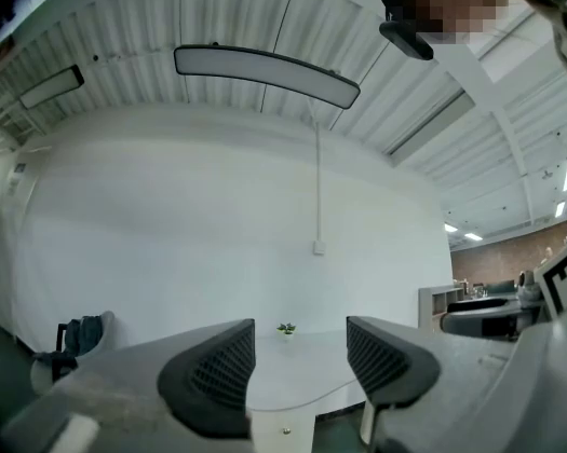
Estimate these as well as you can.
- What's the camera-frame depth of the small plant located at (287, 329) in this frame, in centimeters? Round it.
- 80 cm, roughly.
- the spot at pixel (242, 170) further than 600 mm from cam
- yes
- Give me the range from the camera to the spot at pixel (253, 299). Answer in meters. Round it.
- The depth is 0.90 m.
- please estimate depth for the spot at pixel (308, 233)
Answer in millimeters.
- Looks like 1106 mm.
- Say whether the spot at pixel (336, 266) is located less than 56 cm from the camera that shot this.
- no
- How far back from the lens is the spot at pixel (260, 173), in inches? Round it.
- Somewhere near 46 in.
